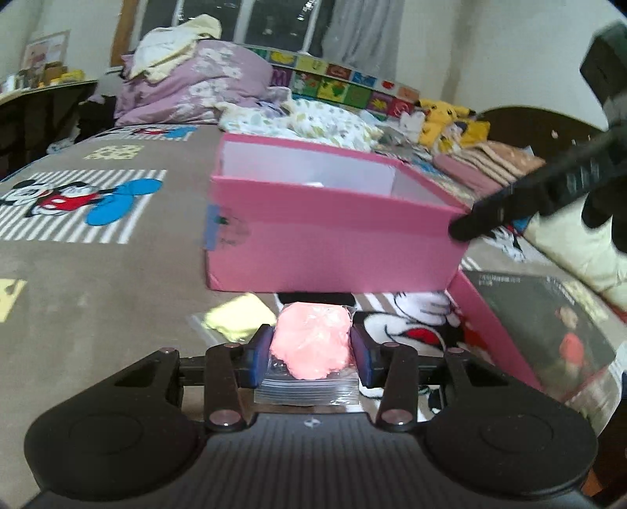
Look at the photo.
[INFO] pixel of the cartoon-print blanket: [98, 274]
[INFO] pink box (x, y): [333, 242]
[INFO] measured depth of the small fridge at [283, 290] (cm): not in frame
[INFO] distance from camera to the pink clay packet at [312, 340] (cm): 14
